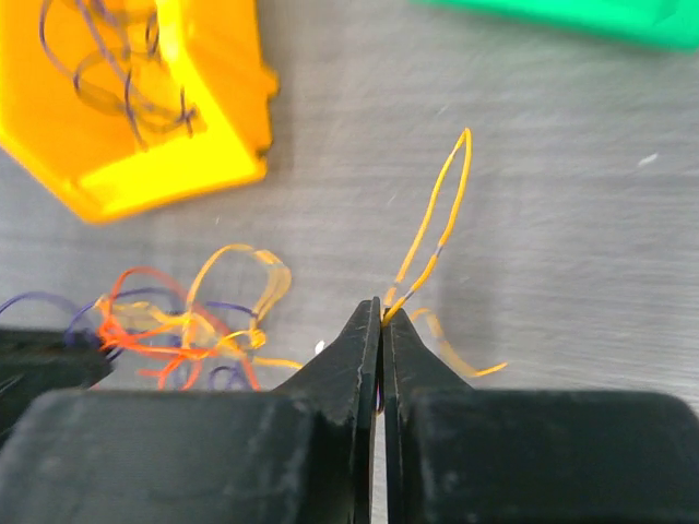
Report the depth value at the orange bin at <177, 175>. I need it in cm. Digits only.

25

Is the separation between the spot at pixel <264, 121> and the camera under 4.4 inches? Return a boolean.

false

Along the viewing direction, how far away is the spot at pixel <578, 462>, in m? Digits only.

0.03

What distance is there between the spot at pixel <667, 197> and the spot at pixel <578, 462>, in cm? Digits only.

19

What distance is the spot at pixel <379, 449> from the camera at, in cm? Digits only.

12

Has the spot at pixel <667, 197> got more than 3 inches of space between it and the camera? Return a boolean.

true

